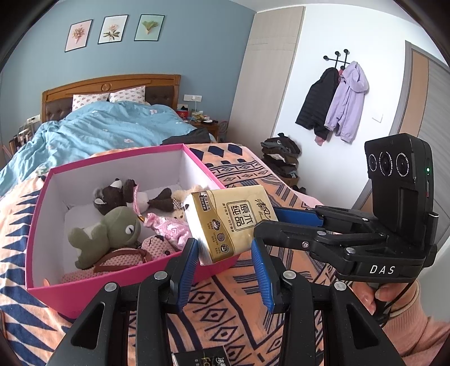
nearer of the gold-yellow tissue pack located at (229, 222) and the green plush frog located at (112, 231): The gold-yellow tissue pack
depth at the blue duvet located at (107, 129): 34.8 inches
the brown plush animal located at (118, 194) z-depth: 10.0 inches
required jaw opening for the gold-yellow tissue pack located at (229, 222): 1.9 inches
